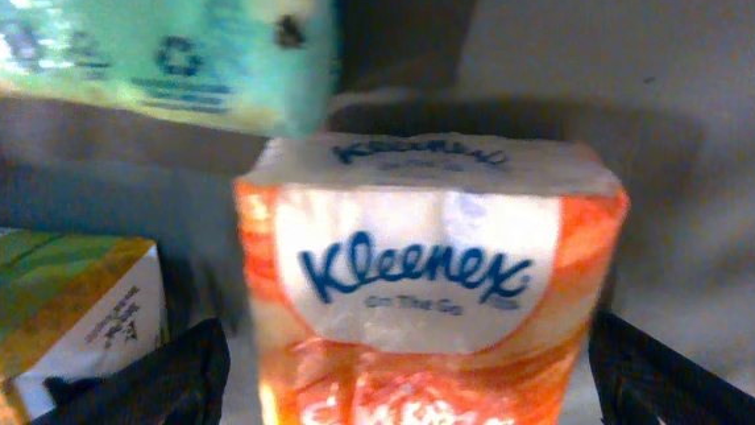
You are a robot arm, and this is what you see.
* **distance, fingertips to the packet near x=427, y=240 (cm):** 4
